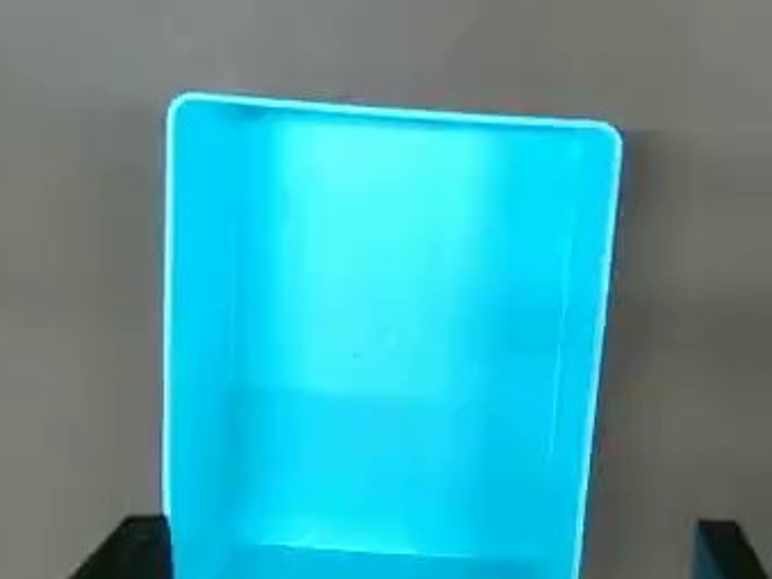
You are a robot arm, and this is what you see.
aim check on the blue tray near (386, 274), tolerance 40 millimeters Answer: no
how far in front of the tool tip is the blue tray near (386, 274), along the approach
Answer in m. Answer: 0.43 meters
